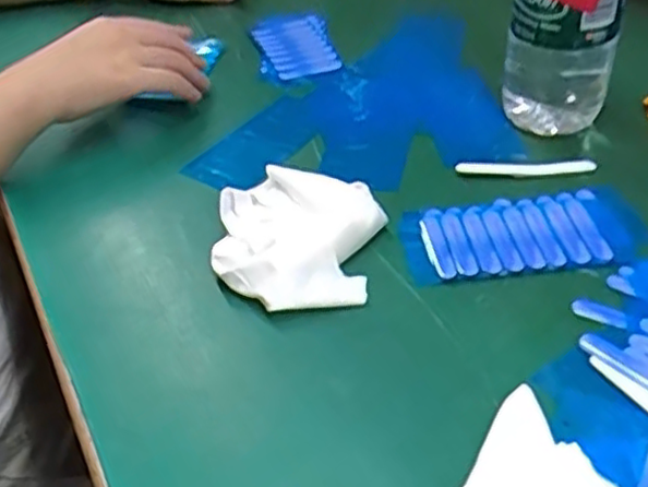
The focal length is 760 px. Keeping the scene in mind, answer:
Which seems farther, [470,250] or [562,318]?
[470,250]

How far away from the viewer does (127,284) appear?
41.5cm

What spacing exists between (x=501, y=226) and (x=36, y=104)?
308mm

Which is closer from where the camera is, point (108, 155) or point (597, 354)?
point (597, 354)

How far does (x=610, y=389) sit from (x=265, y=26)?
1.455ft

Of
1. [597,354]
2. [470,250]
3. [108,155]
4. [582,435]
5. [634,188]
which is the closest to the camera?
[582,435]

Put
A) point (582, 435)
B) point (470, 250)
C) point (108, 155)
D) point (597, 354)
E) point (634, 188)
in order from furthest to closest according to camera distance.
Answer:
point (108, 155), point (634, 188), point (470, 250), point (597, 354), point (582, 435)

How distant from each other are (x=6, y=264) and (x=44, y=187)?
140mm

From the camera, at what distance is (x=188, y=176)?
49.7 centimetres

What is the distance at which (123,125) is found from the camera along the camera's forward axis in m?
0.541

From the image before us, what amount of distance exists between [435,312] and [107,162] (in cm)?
26.3

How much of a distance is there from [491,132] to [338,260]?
177 mm

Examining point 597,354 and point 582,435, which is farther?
point 597,354

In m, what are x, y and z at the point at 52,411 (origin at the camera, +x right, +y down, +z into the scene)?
(-0.239, 0.148, 0.649)

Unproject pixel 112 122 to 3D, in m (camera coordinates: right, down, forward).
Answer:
(-0.153, -0.087, 0.536)

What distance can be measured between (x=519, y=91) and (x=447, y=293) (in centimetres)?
18.7

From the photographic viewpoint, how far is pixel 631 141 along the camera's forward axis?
1.698 ft

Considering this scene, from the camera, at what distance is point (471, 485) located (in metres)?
0.307

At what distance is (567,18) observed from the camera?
463mm

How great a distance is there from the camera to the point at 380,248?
0.432 metres

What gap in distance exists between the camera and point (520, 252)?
423 mm

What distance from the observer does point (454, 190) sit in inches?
18.57

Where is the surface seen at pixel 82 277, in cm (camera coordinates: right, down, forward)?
(-13.9, 2.0, 42.5)
